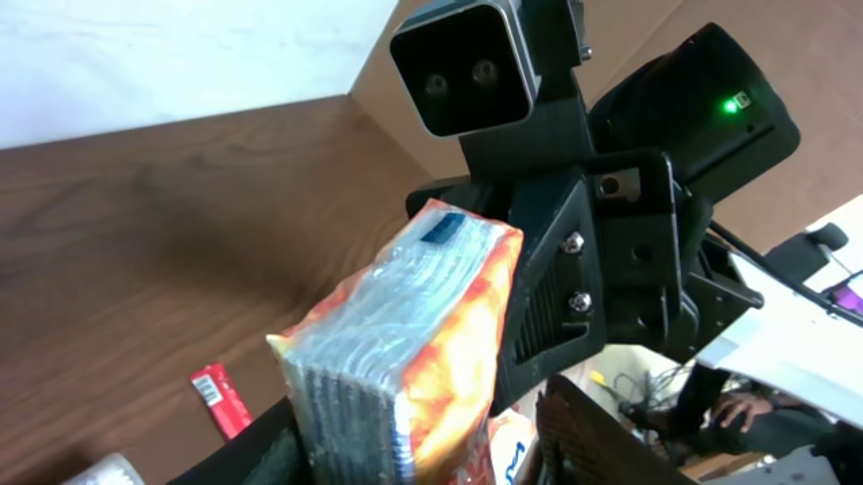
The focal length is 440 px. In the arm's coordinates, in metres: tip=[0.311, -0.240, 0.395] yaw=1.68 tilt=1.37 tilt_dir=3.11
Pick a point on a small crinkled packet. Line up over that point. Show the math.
Small crinkled packet: pixel (387, 354)
Spot straight below the gripper: (430, 397)
Error right in the image ≈ -0.024 m
Error up in the image ≈ -0.014 m (as if seen from straight overhead; perspective puts the point's pixel above the landing spot)
Image right, in the arm's axes = (cos(yaw), sin(yaw)) = (cos(1.68), sin(1.68)) = (-0.109, 0.994)
Image up, in the arm's axes = (-sin(yaw), cos(yaw)) = (-0.994, -0.109)
Move = error right × image right + error up × image up = -0.024 × (-0.109, 0.994) + (-0.014) × (-0.994, -0.109) = (0.017, -0.022) m
New position = tip + move = (0.311, -0.240) + (0.017, -0.022) = (0.328, -0.262) m
Distance to move = √(0.017² + (-0.022)²) = 0.028 m
Lined up before the move (within 0.02 m)? 0.028 ≥ 0.02, so no
